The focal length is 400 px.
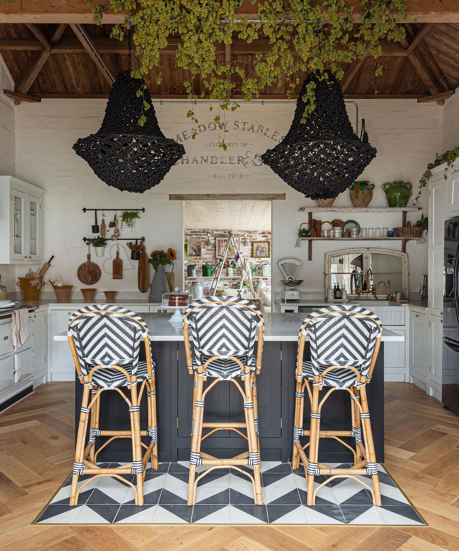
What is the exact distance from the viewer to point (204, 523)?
2.16 meters

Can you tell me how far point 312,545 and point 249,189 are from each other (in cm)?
440

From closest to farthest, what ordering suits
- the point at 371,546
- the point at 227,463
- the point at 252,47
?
the point at 371,546, the point at 227,463, the point at 252,47

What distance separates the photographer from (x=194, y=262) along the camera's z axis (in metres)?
10.5

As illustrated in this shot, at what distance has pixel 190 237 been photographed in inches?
415

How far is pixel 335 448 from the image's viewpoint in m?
2.81

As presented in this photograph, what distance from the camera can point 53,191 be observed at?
5566mm

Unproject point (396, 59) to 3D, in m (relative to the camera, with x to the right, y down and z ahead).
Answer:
(2.17, -2.80, 5.25)

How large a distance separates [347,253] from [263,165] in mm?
1669

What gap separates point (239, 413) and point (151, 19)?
2676 millimetres

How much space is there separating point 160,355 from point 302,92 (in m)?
2.01

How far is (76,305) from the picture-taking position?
4.93m

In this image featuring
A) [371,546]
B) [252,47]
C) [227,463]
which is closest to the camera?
[371,546]

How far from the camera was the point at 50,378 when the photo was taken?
4.93 m

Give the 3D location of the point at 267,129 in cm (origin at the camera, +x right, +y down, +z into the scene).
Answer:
(52, -202, 558)

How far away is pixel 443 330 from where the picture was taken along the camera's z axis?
13.0ft

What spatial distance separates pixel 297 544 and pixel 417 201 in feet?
15.7

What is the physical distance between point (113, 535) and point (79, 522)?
24cm

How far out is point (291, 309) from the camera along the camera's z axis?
5.07 metres

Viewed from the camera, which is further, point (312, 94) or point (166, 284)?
point (166, 284)

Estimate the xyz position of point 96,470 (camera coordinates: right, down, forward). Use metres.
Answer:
(-0.76, 1.11, 2.29)
